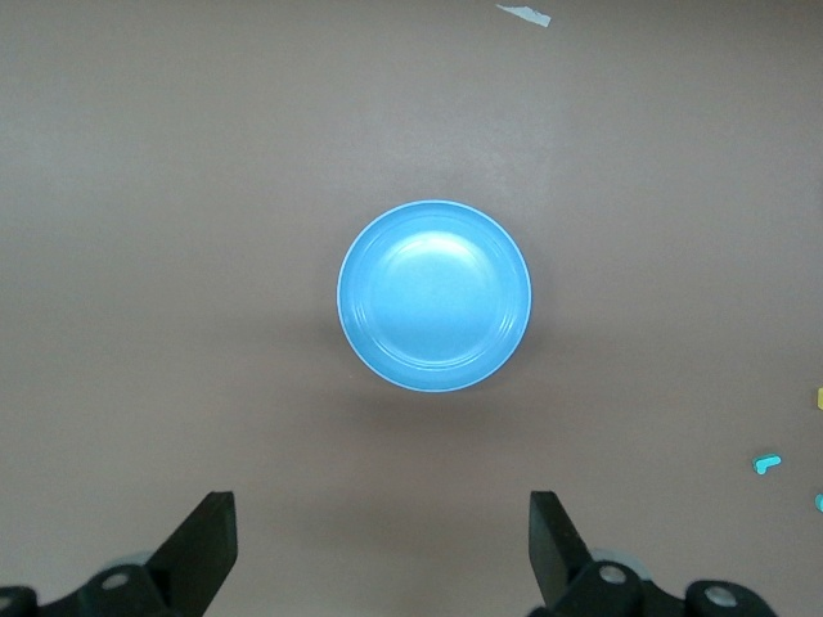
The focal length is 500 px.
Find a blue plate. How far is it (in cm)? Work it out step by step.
Location: (432, 286)
Opposite edges: (337, 296), (530, 296)
Size in the image = 530 - 337 = 193 px
Real size ≈ 19.8 cm
Distance = focal length * real size / size in the image = 500 * 19.8 / 193 = 51.3 cm
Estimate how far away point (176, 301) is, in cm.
55.3
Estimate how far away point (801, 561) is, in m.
0.551
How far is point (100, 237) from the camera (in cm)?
54.8
